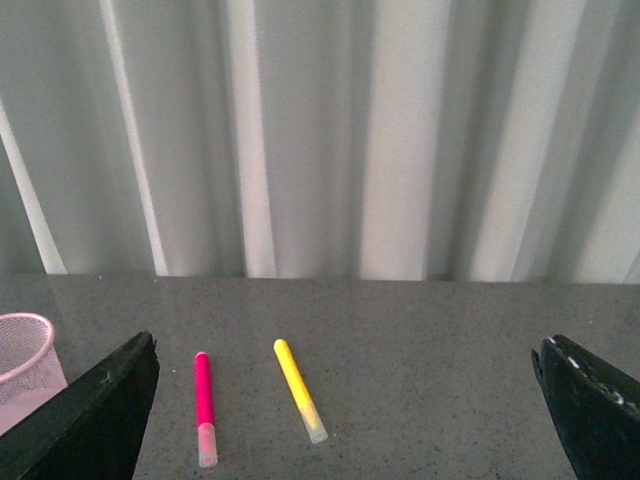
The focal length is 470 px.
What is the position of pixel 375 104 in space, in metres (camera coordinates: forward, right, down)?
(0.551, 0.065, -0.159)

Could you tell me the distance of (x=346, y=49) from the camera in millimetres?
545

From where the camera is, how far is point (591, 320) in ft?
1.918

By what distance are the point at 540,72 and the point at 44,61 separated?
1.856 feet

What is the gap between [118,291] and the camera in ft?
2.044

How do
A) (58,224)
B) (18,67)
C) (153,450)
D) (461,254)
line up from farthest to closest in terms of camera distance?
(461,254) > (58,224) > (18,67) > (153,450)

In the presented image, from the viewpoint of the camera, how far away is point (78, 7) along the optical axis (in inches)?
20.60

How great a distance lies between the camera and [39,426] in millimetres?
68

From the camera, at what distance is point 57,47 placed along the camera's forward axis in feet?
1.754

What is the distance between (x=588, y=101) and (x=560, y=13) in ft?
0.424

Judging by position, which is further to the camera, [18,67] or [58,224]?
[58,224]

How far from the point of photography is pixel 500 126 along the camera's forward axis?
57.0 cm

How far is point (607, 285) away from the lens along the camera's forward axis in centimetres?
65.0

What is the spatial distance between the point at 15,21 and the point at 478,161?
56.9cm

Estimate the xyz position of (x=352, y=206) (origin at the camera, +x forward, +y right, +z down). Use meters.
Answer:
(0.652, 0.044, -0.047)

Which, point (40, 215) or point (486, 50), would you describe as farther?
point (40, 215)

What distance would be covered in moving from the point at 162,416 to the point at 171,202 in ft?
0.925

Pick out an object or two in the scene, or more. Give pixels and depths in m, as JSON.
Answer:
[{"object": "pink pen", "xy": [204, 407], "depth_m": 0.435}]
